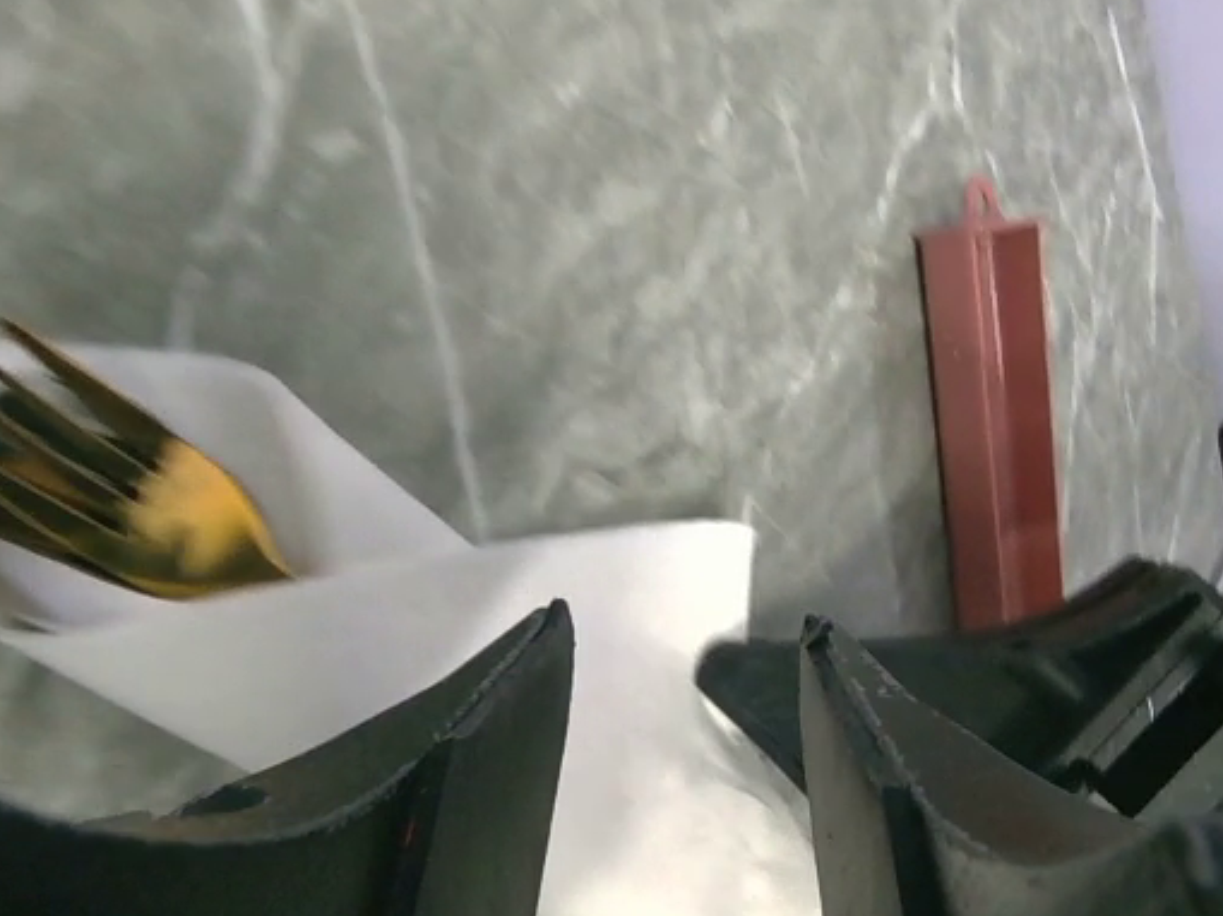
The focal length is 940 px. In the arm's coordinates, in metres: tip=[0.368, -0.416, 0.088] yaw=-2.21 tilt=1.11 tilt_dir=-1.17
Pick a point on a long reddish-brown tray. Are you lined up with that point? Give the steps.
Long reddish-brown tray: pixel (981, 263)
Going straight down, the gripper lands at: (473, 603)
Error right in the picture ≈ 0.174 m
Error up in the picture ≈ 0.102 m
Picture right, in the arm's axes = (cos(yaw), sin(yaw)) = (cos(-2.21), sin(-2.21)) = (-0.597, -0.803)
Picture up, in the arm's axes = (-sin(yaw), cos(yaw)) = (0.803, -0.597)
Move = error right × picture right + error up × picture up = 0.174 × (-0.597, -0.803) + 0.102 × (0.803, -0.597) = (-0.022, -0.201) m
Goal = tip + move = (0.368, -0.416) + (-0.022, -0.201) = (0.346, -0.617) m
Distance to move = √((-0.022)² + (-0.201)²) = 0.202 m
Lined up (within 0.02 m)? 0.202 ≥ 0.02, so no
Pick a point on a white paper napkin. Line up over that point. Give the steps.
White paper napkin: pixel (678, 881)
Going straight down, the gripper lands at: (473, 603)
Error right in the picture ≈ 0.058 m
Error up in the picture ≈ -0.073 m
Picture right, in the arm's axes = (cos(yaw), sin(yaw)) = (cos(-2.21), sin(-2.21)) = (-0.597, -0.803)
Picture up, in the arm's axes = (-sin(yaw), cos(yaw)) = (0.803, -0.597)
Move = error right × picture right + error up × picture up = 0.058 × (-0.597, -0.803) + (-0.073) × (0.803, -0.597) = (-0.093, -0.003) m
Goal = tip + move = (0.368, -0.416) + (-0.093, -0.003) = (0.275, -0.419) m
Distance to move = √((-0.093)² + (-0.003)²) = 0.093 m
Lined up before moving (within 0.02 m)? 0.093 ≥ 0.02, so no
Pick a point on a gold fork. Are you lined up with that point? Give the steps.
Gold fork: pixel (116, 501)
Going straight down, the gripper lands at: (473, 603)
Error right in the picture ≈ -0.064 m
Error up in the picture ≈ 0.019 m
Picture right, in the arm's axes = (cos(yaw), sin(yaw)) = (cos(-2.21), sin(-2.21)) = (-0.597, -0.803)
Picture up, in the arm's axes = (-sin(yaw), cos(yaw)) = (0.803, -0.597)
Move = error right × picture right + error up × picture up = -0.064 × (-0.597, -0.803) + 0.019 × (0.803, -0.597) = (0.053, 0.040) m
Goal = tip + move = (0.368, -0.416) + (0.053, 0.040) = (0.421, -0.376) m
Distance to move = √(0.053² + 0.040²) = 0.066 m
Lined up (within 0.02 m)? 0.066 ≥ 0.02, so no
